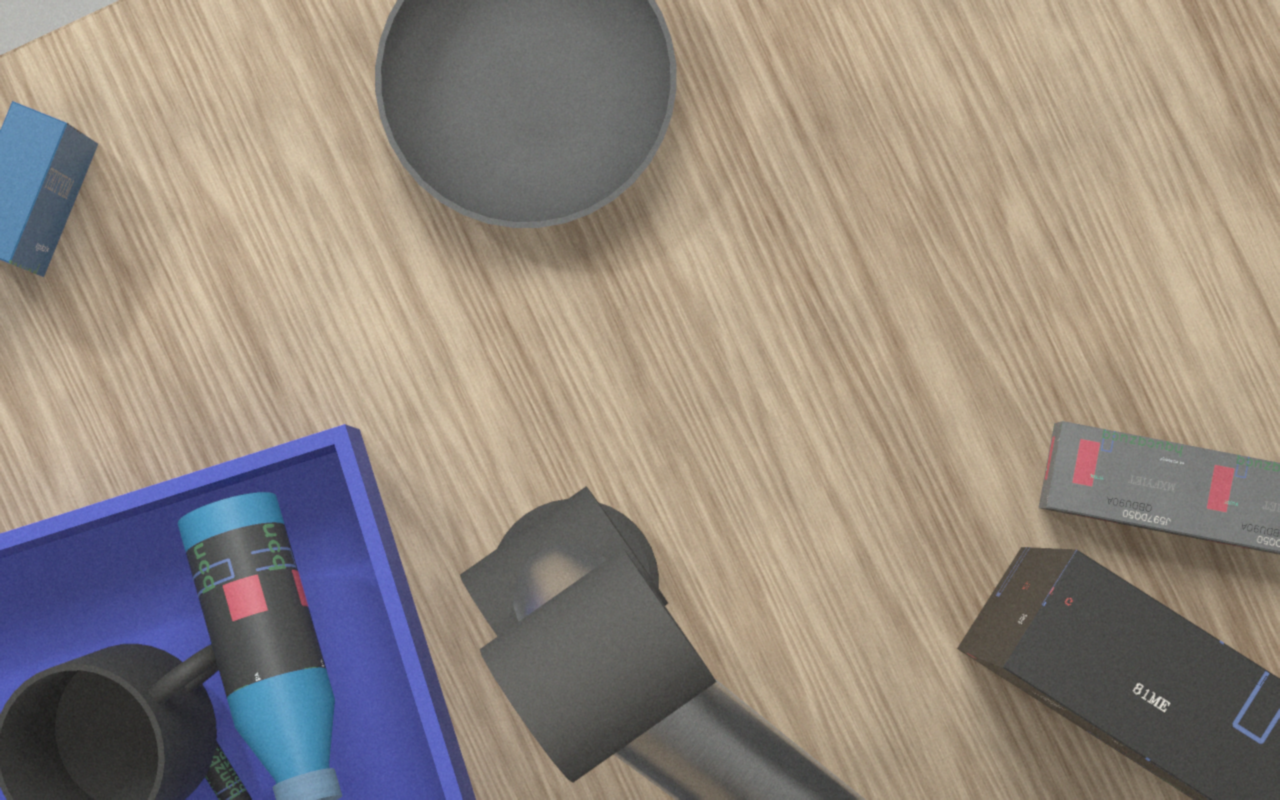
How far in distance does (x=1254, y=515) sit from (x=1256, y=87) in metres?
0.217

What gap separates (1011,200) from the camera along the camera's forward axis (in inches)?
63.02

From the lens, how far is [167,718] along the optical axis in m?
1.512

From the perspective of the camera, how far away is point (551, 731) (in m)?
1.217

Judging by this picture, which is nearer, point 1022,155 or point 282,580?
point 282,580

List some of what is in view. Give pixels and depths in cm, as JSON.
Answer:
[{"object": "bowl", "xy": [525, 102], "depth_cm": 160.1}, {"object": "box", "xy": [38, 184], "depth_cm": 152.1}]

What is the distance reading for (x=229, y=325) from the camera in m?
1.602

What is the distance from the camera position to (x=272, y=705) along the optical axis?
1.477 metres

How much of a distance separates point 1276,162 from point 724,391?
0.299 metres

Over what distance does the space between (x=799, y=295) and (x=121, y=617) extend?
0.374 m

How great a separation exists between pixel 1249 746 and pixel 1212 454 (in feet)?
0.741

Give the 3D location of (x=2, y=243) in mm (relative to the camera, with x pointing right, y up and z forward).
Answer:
(-303, 74, 1520)

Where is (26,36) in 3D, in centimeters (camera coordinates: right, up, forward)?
(-48.1, 28.5, 251.0)

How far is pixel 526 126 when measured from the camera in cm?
160.0

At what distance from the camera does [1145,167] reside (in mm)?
1601

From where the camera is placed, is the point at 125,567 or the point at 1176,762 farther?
the point at 125,567

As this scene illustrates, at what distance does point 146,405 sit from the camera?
1.600 m

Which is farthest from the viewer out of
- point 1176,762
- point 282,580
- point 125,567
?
point 125,567
